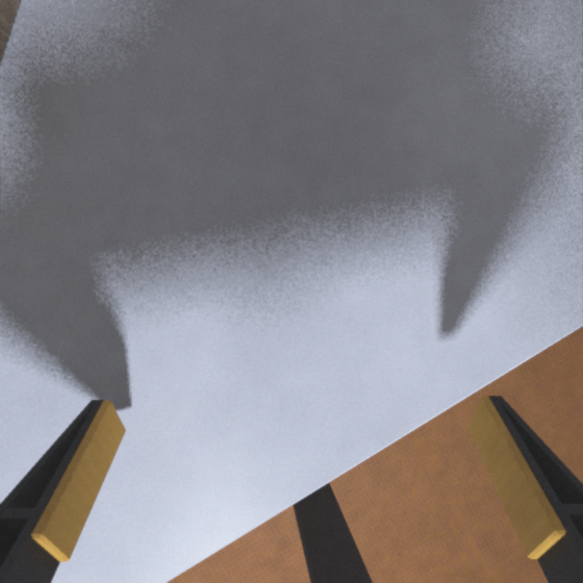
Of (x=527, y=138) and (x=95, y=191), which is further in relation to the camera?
(x=527, y=138)

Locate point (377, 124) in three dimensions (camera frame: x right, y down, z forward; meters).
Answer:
(0.029, -0.057, 0.115)

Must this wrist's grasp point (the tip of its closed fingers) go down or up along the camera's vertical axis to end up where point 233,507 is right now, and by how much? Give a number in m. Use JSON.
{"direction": "down", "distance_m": 0.037}

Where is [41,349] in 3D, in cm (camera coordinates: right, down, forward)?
(-7.5, 1.7, 10.2)

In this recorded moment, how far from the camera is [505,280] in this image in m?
0.12

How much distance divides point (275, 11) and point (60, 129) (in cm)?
7.6

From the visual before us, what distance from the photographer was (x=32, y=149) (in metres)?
0.10

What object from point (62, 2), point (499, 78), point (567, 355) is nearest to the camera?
point (62, 2)

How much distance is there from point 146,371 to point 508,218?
13.6 cm

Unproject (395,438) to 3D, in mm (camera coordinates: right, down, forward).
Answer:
(37, 52, 120)

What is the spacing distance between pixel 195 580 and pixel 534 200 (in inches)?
43.39

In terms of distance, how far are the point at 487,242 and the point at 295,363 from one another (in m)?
0.08

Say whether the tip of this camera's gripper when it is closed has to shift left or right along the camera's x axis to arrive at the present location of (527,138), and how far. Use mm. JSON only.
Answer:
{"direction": "right", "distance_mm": 85}

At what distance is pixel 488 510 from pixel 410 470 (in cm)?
27.9

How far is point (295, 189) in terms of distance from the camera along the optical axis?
0.365 ft

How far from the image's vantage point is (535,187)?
125mm

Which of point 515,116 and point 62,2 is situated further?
point 515,116

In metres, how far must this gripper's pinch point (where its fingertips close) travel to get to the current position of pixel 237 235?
0.06

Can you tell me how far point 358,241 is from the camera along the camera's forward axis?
0.12 m

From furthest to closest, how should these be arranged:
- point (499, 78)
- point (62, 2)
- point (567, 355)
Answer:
point (567, 355) > point (499, 78) > point (62, 2)

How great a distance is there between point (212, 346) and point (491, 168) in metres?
0.12

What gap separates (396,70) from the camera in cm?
11.5

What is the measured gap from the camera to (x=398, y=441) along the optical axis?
0.92 m

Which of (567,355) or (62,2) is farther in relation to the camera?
(567,355)

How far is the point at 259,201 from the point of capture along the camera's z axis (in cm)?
11.0

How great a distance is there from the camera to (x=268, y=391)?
0.11 m

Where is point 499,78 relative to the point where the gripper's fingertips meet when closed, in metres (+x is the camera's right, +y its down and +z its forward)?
(0.073, -0.111, 0.023)
